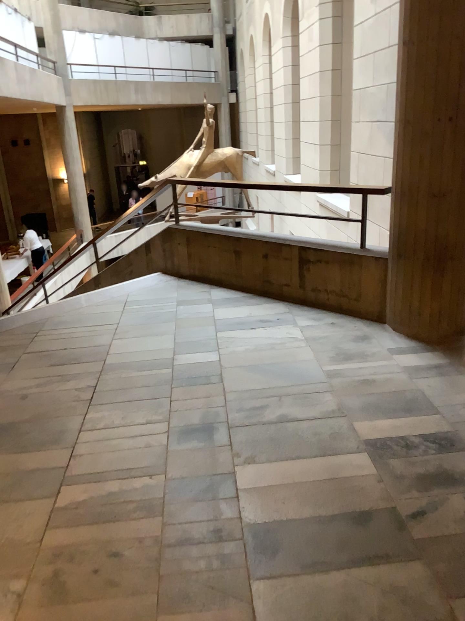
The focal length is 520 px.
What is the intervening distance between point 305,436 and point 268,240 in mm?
2176

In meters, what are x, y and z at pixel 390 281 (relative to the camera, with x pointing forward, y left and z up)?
(3.51, -1.08, 0.15)

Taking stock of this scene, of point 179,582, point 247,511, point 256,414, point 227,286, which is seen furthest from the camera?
point 227,286

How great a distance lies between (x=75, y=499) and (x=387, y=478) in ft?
4.23

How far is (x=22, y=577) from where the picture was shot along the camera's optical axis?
1.79 meters

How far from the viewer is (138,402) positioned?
2854 millimetres

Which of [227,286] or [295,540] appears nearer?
[295,540]

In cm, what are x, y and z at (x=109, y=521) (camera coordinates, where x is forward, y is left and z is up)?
(200, 47, -84)

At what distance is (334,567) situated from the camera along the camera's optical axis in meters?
1.73

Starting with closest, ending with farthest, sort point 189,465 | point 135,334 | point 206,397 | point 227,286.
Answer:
point 189,465 → point 206,397 → point 135,334 → point 227,286

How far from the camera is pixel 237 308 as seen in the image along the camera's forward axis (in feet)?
13.7

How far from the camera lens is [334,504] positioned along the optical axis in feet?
6.57

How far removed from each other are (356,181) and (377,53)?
31.5 inches

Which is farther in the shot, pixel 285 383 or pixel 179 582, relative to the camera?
pixel 285 383

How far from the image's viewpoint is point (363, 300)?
3.76m

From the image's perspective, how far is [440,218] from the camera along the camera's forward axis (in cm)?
304

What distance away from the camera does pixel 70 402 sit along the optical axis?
2906 mm

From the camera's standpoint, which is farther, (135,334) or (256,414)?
(135,334)

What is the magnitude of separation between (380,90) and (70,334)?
2.71 metres

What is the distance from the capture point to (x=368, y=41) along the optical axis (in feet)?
10.7

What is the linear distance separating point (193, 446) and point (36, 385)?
125cm

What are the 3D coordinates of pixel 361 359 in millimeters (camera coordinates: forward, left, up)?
(3145, -786, -336)

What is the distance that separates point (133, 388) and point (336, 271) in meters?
1.76
